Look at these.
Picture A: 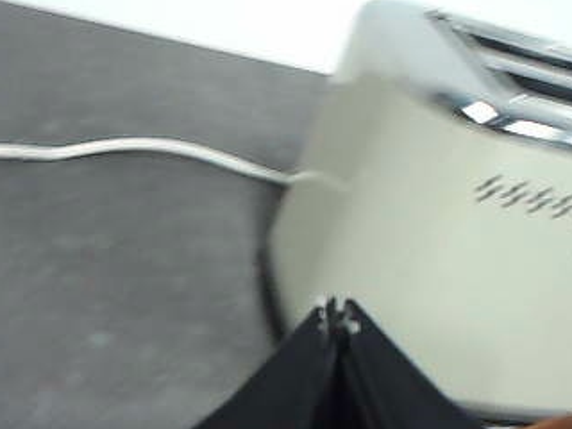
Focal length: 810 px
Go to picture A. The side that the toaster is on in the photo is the right.
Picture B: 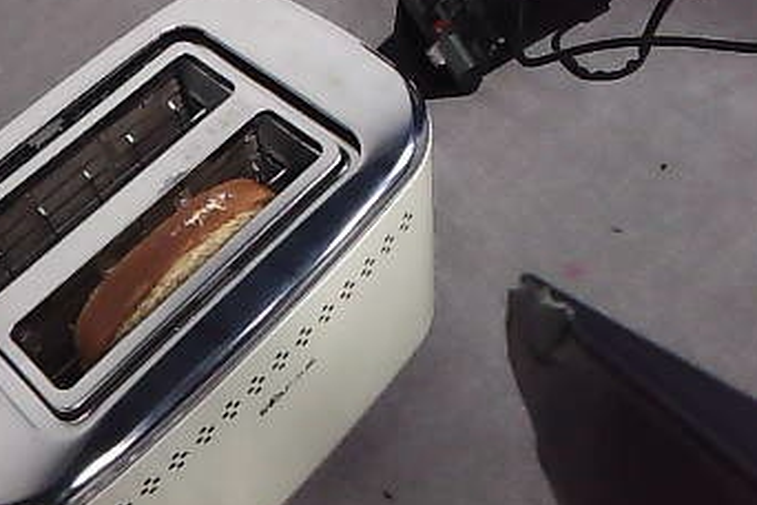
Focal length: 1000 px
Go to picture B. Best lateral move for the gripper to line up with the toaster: left.
